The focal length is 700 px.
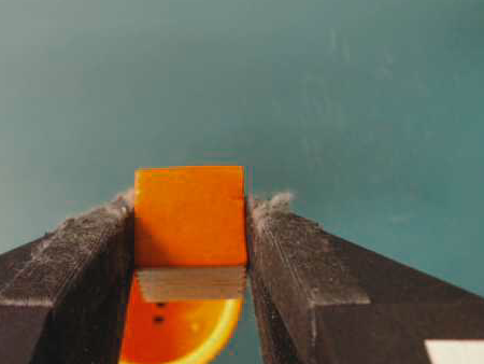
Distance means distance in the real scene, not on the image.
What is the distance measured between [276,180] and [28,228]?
0.347 feet

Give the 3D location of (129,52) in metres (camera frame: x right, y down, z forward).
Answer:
(-0.051, -0.058, 0.314)

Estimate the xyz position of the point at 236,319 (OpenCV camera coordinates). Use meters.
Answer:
(-0.002, 0.044, 0.226)

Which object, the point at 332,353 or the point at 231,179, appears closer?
the point at 332,353

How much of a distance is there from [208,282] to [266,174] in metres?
0.149

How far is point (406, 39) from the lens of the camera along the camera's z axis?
324 millimetres

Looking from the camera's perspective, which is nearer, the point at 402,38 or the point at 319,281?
the point at 319,281

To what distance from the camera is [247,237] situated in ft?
0.473

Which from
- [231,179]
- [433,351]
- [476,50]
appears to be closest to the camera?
[433,351]

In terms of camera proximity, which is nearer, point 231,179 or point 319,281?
point 319,281

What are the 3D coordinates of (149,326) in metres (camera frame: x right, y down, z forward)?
(-0.036, 0.057, 0.271)

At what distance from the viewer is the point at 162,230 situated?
0.142m

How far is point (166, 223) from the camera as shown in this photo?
0.468 ft

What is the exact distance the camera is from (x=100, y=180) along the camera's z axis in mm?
293

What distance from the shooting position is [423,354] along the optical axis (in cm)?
8.0

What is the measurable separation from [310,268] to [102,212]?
5.3 centimetres

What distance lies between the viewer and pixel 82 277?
0.343 ft

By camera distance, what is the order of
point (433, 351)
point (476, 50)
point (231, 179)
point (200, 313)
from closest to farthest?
1. point (433, 351)
2. point (231, 179)
3. point (200, 313)
4. point (476, 50)

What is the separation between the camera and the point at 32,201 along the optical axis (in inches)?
11.36

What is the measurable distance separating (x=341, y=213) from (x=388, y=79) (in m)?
0.067

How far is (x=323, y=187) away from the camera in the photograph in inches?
11.74

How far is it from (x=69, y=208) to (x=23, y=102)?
2.14 inches

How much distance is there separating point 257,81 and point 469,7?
0.346ft
